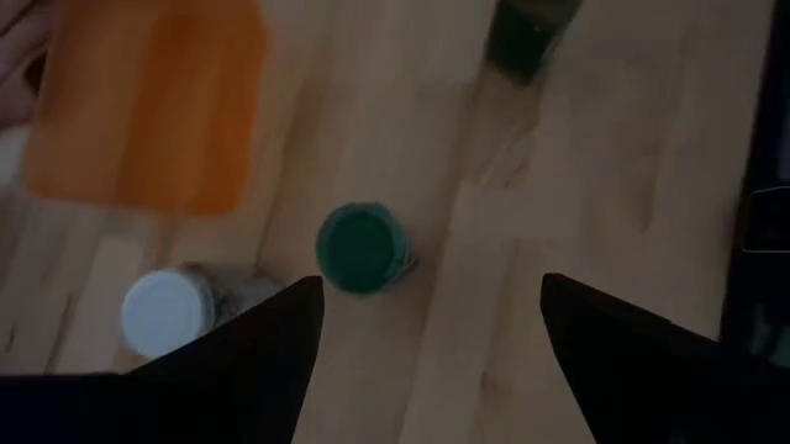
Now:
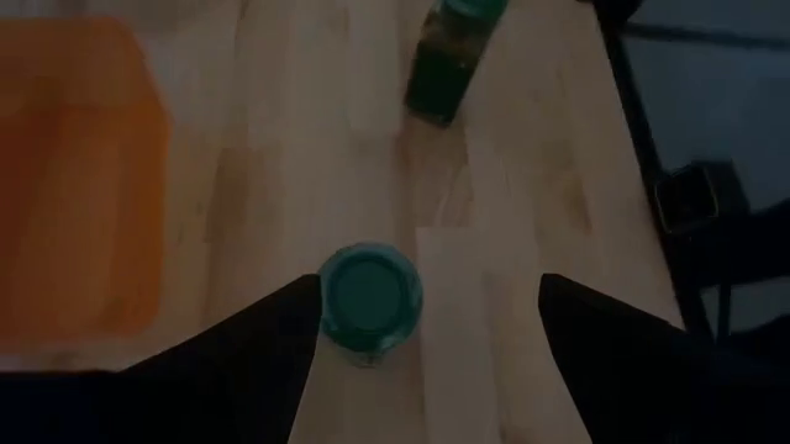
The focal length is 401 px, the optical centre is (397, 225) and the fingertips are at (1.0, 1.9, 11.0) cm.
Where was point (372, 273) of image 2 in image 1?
[368, 229]
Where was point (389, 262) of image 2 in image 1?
[383, 225]
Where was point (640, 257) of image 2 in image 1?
[696, 265]
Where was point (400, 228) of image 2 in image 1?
[446, 179]
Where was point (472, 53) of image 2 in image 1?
[549, 19]
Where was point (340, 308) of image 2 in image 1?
[335, 253]
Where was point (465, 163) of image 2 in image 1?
[532, 129]
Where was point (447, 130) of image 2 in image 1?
[526, 88]
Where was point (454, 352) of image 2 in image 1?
[463, 300]
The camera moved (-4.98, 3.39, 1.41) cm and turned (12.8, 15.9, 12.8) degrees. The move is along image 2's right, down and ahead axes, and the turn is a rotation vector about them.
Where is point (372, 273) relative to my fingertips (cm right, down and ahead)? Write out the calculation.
Match in image 1: (368, 229)
Lens distortion: small
Corrected for the turn = (368, 229) rotated by (-12.8, -15.9, -12.8) degrees = (261, 344)
Parallax in x = 261 − 372 = -111 px
Pixels from centre = 261 − 397 = -136 px
Depth = (focal length × move right − pixels from centre × move ahead) / parallax = (401 × (-4.98) − (-136) × 1.41) / (-111) = (-1996.98 − (-191.76)) / (-111) = -1805.22 / (-111) = 16.3 cm
Right of the camera = (x − centre x) × depth / focal length = (372 − 397) × 16.3 / 401 = -1.0 cm
Down from the camera = (y − centre y) × depth / focal length = (273 − 225) × 16.3 / 401 = 2.0 cm
From the fingertips = (right, down, depth) − fingertips = (-1.0, 2.0, 16.3) − (1.0, 1.9, 11.0) = (-2.0, 0.1, 5.3) cm
Is that point where the fingertips would close? no
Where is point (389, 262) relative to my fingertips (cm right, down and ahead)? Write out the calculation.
Match in image 1: (383, 225)
Lens distortion: small
Corrected for the turn = (383, 225) rotated by (-12.8, -15.9, -12.8) degrees = (277, 335)
Parallax in x = 277 − 389 = -112 px
Pixels from centre = 277 − 397 = -120 px
Depth = (focal length × move right − pixels from centre × move ahead) / parallax = (401 × (-4.98) − (-120) × 1.41) / (-112) = (-1996.98 − (-169.2)) / (-112) = -1827.78 / (-112) = 16.3 cm
Right of the camera = (x − centre x) × depth / focal length = (389 − 397) × 16.3 / 401 = -0.3 cm
Down from the camera = (y − centre y) × depth / focal length = (262 − 225) × 16.3 / 401 = 1.5 cm
From the fingertips = (right, down, depth) − fingertips = (-0.3, 1.5, 16.3) − (1.0, 1.9, 11.0) = (-1.3, -0.4, 5.3) cm
Is that point where the fingertips would close? no
